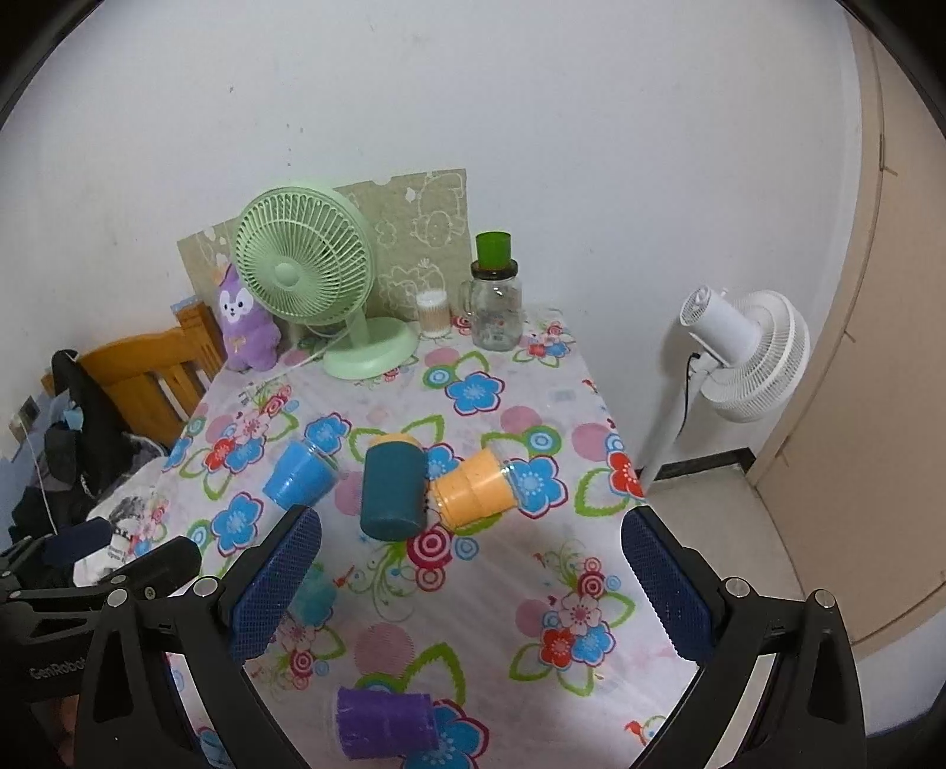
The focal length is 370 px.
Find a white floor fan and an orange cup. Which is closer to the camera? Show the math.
White floor fan: at (750, 364), depth ≈ 53.2 cm
Orange cup: at (471, 492), depth ≈ 33.6 cm
Compare the depths: 33.6 < 53.2
Closer: orange cup
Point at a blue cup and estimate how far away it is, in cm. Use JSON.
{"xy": [303, 476], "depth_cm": 36.8}
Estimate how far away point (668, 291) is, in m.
0.679
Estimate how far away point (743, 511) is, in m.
1.039
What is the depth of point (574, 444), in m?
0.437
